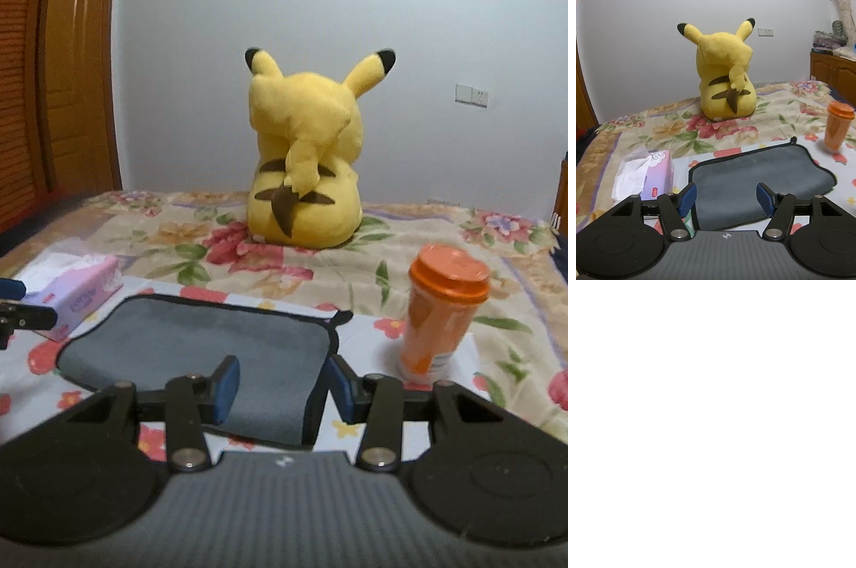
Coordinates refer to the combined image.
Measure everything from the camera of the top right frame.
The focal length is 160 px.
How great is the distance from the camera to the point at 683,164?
0.420m

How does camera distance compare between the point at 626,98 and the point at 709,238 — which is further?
the point at 626,98

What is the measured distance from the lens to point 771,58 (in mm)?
1519

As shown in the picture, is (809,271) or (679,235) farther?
(679,235)

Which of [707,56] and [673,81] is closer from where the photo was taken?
[707,56]

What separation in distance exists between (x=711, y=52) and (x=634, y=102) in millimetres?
1334

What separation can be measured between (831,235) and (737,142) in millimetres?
468

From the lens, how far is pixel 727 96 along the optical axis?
0.569 meters

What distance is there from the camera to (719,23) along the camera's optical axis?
4.122 ft

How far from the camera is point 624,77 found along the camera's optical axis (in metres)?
1.364

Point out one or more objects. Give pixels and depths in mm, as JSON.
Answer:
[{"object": "pink tissue box", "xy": [655, 174], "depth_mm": 305}, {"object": "grey towel", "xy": [758, 172], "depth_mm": 346}, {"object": "yellow plush toy", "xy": [728, 75], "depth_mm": 573}, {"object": "orange lidded cup", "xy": [838, 127], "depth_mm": 325}]

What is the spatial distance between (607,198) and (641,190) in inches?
7.47

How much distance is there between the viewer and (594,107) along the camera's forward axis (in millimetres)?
1433

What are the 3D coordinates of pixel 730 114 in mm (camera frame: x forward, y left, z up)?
(612, -54, 100)

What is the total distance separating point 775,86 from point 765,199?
0.948 metres

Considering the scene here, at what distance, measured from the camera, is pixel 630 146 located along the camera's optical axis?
1.864 feet

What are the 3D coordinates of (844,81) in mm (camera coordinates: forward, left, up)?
(1111, -1230, 599)

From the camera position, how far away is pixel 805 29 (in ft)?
4.310
